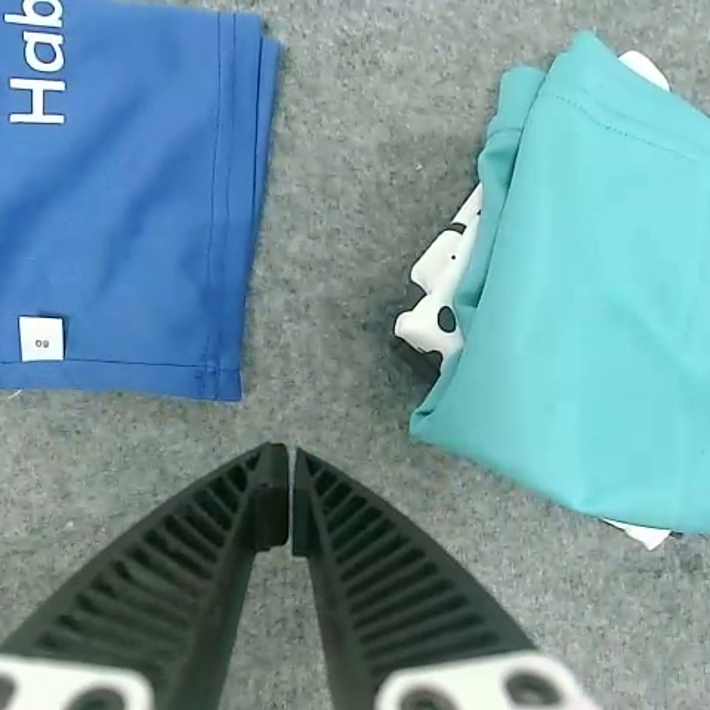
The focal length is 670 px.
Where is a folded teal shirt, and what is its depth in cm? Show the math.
Location: (630, 295)
Opposite edges: (588, 514), (693, 107)
Apparent size = √((693 - 588)² + (514 - 107)²) = 420 px
Physical size ≈ 16.2 cm
Depth = focal length × physical size / apparent size = 670 × 16.2 / 420 = 25.8 cm
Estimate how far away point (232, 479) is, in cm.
12.6
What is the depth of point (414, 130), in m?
0.30
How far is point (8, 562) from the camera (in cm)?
24.1
